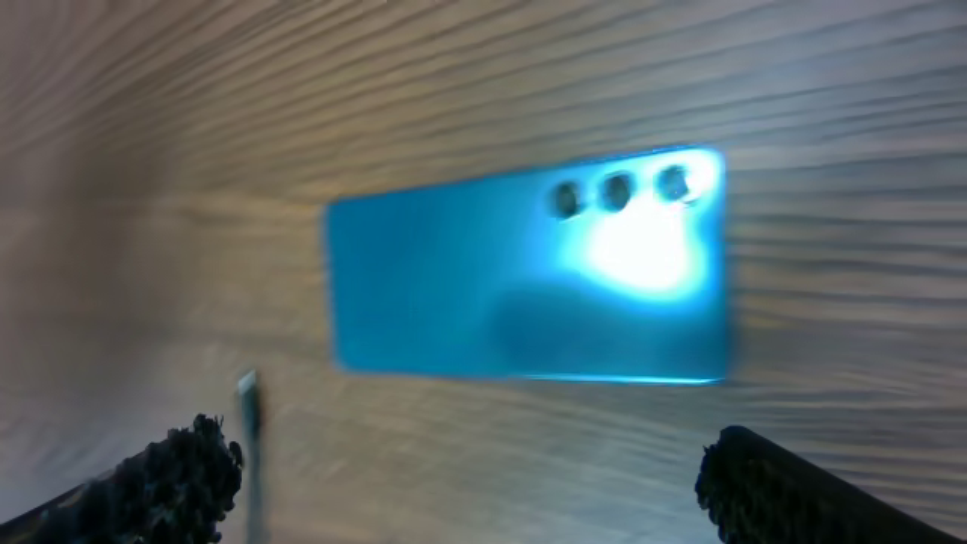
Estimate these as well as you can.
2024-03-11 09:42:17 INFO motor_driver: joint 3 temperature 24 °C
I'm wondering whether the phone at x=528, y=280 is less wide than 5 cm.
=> nope
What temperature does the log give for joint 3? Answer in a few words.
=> 24 °C
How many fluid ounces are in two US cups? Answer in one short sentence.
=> There are 16 US fluid ounces in two US cups.
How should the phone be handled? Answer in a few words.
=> Gently, by its edges
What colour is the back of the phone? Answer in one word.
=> Blue
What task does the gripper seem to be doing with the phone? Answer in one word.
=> Grasping
